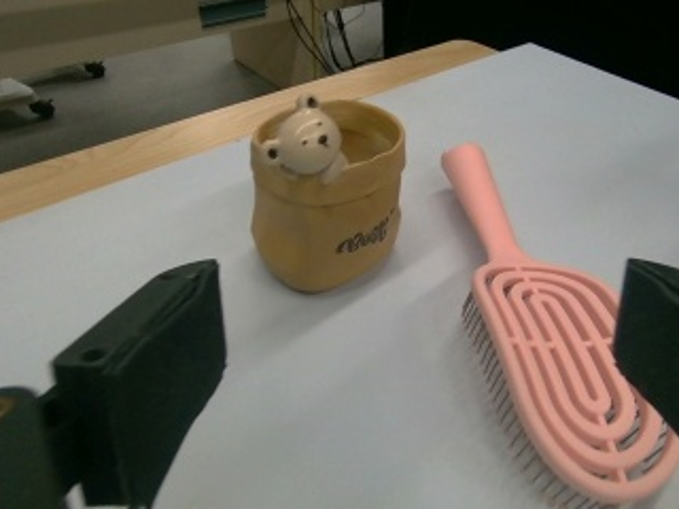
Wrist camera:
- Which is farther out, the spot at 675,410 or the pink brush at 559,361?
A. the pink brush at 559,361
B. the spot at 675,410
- A.
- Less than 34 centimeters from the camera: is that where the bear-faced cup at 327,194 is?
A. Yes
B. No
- A.
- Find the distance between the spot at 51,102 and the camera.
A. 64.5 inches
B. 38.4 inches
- A.
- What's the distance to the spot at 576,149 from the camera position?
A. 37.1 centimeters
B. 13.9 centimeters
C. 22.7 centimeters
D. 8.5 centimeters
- A.
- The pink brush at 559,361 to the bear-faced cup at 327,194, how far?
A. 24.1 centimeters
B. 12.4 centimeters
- B.
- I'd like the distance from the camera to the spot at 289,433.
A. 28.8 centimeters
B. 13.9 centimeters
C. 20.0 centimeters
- C.
